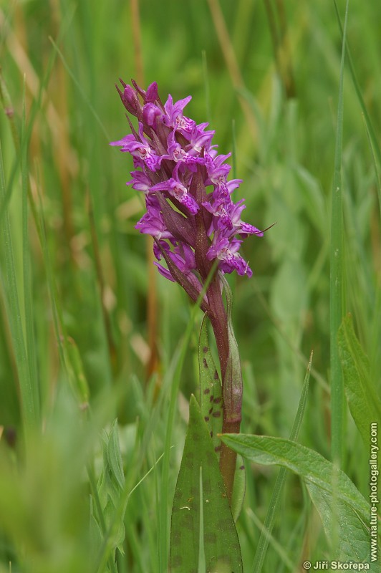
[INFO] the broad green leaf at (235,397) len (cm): 7.6
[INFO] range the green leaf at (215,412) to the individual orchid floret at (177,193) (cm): 7.1
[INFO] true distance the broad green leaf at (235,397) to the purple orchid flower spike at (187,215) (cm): 6.1
